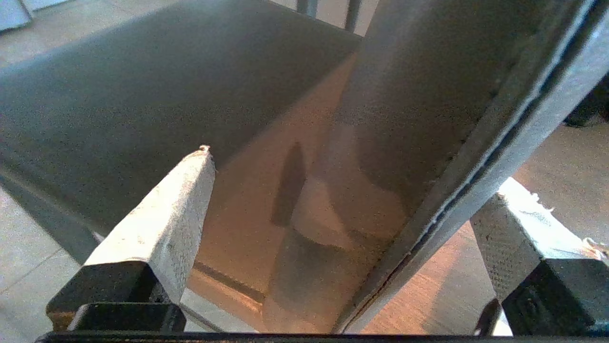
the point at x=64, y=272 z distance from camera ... 74.9 centimetres
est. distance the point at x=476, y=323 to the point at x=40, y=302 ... 104.0 centimetres
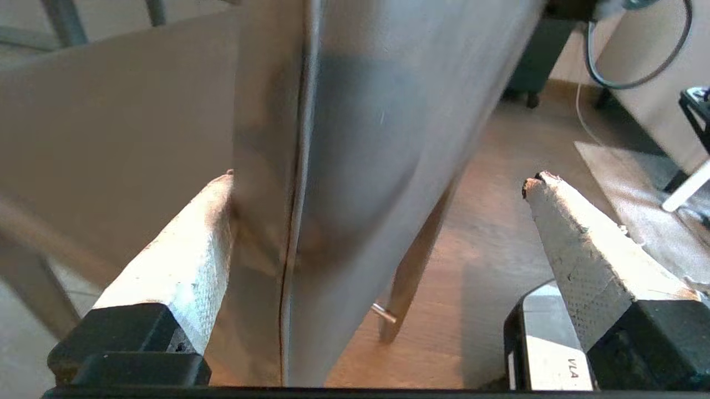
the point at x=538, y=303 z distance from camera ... 66.2 centimetres
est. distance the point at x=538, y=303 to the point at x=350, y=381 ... 40.3 centimetres
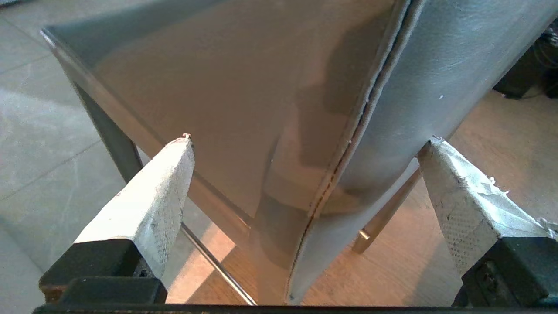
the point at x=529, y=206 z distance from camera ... 97.3 centimetres
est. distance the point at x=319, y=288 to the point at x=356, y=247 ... 15.6 centimetres
